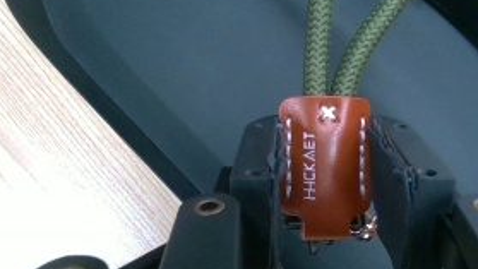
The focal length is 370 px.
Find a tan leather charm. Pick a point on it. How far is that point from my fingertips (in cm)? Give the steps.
Where the fingertips would meet: pixel (323, 146), depth ≈ 11.2 cm
Tan leather charm: pixel (326, 120), depth ≈ 9.8 cm
Forward = object depth - fingertip depth = 9.8 - 11.2 = -1.4 cm
Right of the fingertips ≈ 0.0 cm
Down from the fingertips ≈ -0.8 cm
Total distance = sqrt(forward^2 + right^2 + down^2) = sqrt((-1.4)^2 + 0.0^2 + (-0.8)^2) = 1.6 cm
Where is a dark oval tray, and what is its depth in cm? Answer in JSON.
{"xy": [160, 2], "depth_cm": 19.5}
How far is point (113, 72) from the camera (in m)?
0.191
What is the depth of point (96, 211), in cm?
18.1
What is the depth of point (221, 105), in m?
0.186
